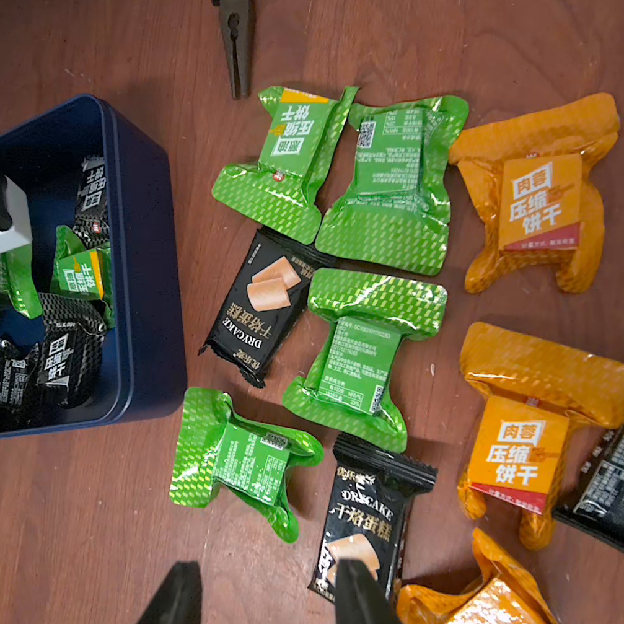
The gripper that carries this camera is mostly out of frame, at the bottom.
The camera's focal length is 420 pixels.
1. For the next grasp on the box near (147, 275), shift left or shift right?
Left.
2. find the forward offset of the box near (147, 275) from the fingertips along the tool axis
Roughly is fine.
179 mm.
